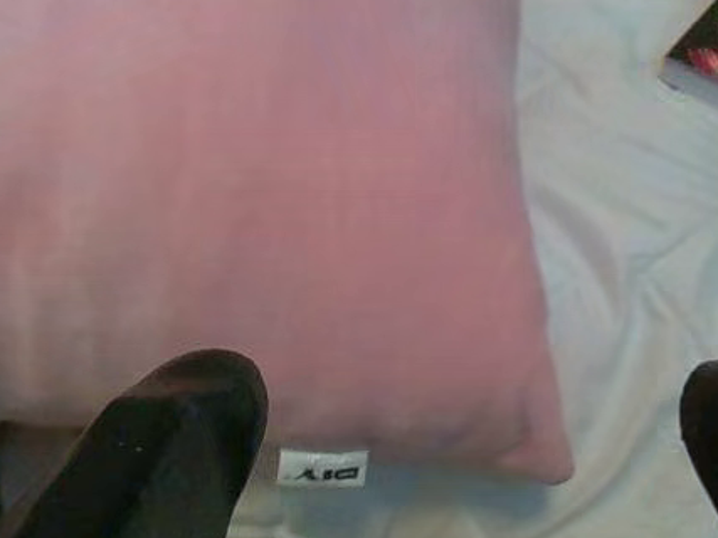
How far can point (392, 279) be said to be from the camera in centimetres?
19.7

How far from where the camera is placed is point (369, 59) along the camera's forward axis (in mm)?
209

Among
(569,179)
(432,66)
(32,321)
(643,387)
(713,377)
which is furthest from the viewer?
(569,179)

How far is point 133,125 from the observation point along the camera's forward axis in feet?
0.615

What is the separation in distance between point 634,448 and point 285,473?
0.149 metres

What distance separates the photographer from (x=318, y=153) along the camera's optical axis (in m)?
0.196

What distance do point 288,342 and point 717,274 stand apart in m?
0.210

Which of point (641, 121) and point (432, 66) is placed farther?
point (641, 121)

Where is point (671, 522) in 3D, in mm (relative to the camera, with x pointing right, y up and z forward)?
(131, -106, 270)

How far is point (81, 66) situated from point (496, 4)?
151 millimetres

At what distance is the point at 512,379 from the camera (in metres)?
0.214

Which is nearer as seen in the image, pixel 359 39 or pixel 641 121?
pixel 359 39

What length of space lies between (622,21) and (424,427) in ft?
0.996

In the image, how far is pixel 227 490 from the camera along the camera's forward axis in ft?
0.293

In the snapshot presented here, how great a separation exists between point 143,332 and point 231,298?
26 mm

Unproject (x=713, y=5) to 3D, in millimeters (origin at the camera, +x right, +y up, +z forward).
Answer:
(204, 152, 389)

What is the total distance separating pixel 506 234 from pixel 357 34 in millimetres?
76

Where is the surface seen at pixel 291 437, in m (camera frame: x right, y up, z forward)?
(-0.021, -0.053, 0.214)

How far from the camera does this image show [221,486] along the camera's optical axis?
8.6 cm

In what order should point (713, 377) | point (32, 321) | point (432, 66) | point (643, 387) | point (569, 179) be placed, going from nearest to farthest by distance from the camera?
point (713, 377), point (32, 321), point (432, 66), point (643, 387), point (569, 179)

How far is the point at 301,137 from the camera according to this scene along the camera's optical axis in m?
0.195

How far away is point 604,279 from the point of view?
0.304 m

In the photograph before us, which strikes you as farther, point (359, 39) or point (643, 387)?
point (643, 387)
